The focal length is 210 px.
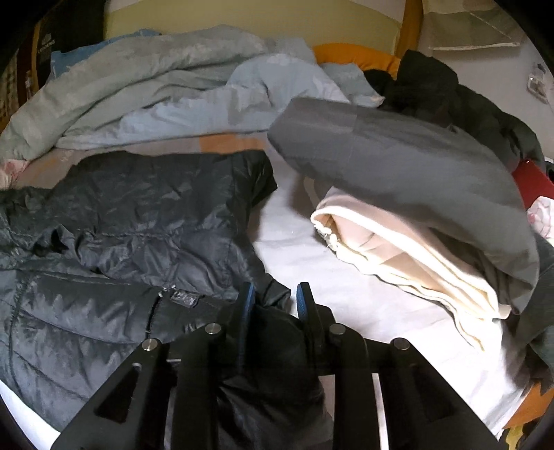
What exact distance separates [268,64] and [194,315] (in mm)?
565

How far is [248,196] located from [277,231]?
0.187 feet

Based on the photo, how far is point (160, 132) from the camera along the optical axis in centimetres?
37.6

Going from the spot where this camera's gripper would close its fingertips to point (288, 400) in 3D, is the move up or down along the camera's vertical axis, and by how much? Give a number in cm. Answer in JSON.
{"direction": "down", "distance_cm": 2.9}

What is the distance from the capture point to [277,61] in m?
0.41

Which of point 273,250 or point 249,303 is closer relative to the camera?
point 249,303

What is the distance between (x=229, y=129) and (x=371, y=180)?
35.3cm

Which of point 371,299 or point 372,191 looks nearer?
point 372,191

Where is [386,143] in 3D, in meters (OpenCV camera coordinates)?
(0.090, -0.074, 0.148)

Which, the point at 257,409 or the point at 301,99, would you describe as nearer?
the point at 257,409

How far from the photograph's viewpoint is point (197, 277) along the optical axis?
0.15m

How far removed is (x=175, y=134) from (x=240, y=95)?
16.6 cm

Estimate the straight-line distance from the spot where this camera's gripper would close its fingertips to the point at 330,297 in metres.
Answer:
0.08

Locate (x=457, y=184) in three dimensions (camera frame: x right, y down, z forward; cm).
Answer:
(14.2, -3.8, 12.0)

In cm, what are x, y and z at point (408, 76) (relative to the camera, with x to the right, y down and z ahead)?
(35.2, -42.0, 37.5)

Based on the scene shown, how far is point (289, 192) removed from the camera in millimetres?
291

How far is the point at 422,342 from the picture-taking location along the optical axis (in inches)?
6.39

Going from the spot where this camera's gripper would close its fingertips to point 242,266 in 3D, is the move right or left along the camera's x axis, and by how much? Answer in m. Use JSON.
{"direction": "left", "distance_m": 0.026}

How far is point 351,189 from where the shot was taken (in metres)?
0.16

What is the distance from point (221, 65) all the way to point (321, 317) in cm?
68.7

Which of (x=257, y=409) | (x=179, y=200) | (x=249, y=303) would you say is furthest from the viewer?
(x=179, y=200)

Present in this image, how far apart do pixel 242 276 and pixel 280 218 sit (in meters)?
0.12

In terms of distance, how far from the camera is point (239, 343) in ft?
0.24

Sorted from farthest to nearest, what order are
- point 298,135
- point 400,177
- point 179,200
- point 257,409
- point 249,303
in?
point 179,200 > point 298,135 > point 400,177 > point 249,303 > point 257,409

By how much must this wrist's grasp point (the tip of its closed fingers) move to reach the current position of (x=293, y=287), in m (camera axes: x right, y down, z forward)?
(0.014, 0.015, 0.066)

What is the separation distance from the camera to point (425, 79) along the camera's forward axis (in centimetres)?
33.3

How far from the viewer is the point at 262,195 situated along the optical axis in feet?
0.86
